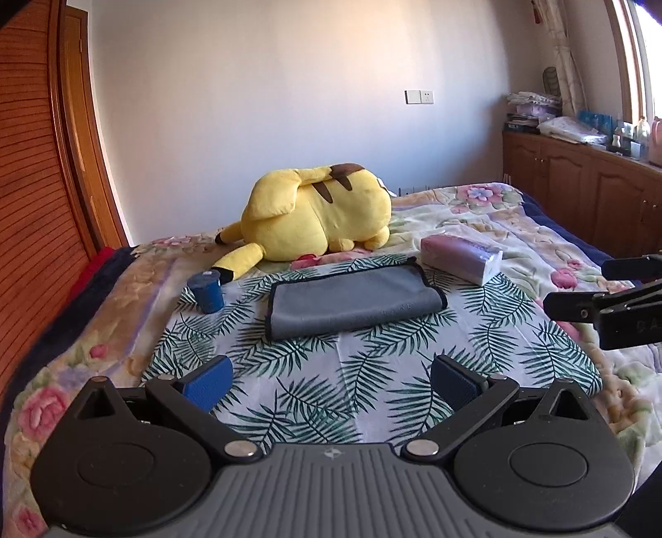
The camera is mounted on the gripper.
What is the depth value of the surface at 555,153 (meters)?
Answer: 1.182
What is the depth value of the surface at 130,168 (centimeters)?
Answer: 145.6
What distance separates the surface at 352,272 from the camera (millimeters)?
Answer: 623
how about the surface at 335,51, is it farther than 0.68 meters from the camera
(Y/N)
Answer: Y
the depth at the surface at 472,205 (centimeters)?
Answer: 95.0
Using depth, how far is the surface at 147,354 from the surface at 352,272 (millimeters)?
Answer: 434
